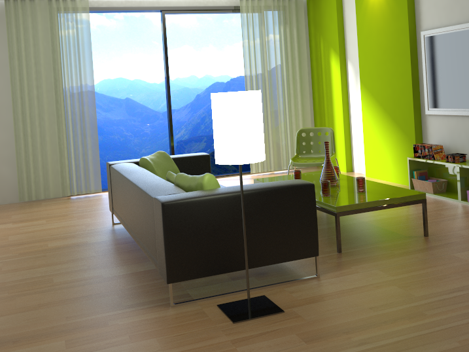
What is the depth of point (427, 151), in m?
6.223
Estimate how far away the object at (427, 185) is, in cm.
632.2
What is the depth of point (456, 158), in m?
5.879
